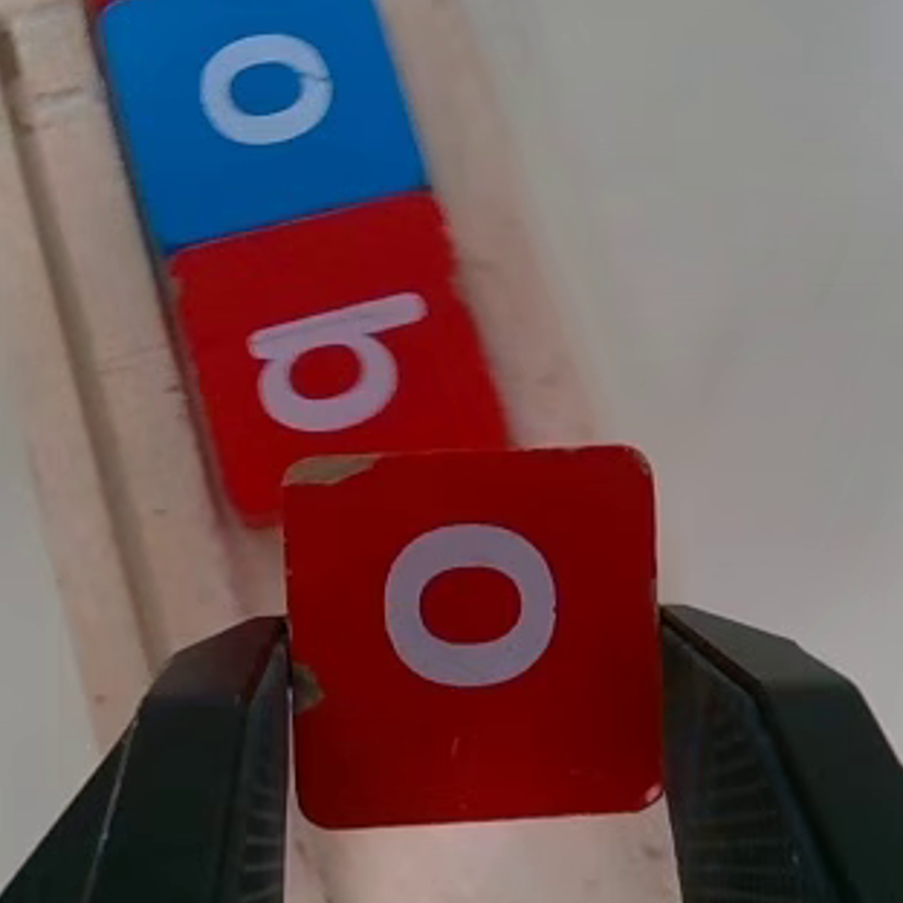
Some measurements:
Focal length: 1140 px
For the red block at column 473, row 591, the width is 0.031 metres.
The camera sees the blue block at column 253, row 79 at a depth of 0.129 metres.
